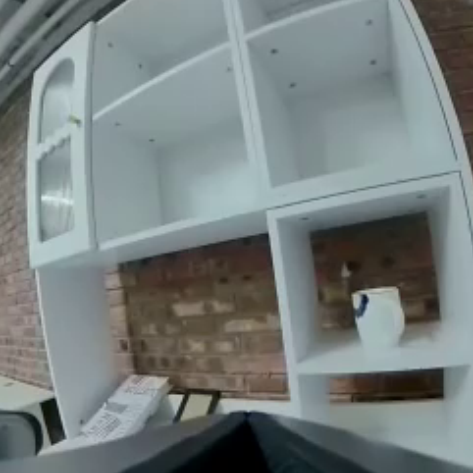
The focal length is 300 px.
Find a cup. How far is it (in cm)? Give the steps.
Pixel: (379, 316)
Endpoints: (355, 322), (404, 314)
Apparent span = √((404 − 355)² + (322 − 314)²) = 50 px
Actual span ≈ 7.8 cm
Depth = focal length × actual span / apparent span = 300 × 7.8 / 50 = 46.8 cm
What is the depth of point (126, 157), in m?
0.73
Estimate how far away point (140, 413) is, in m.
0.77
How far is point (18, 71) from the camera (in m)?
1.40
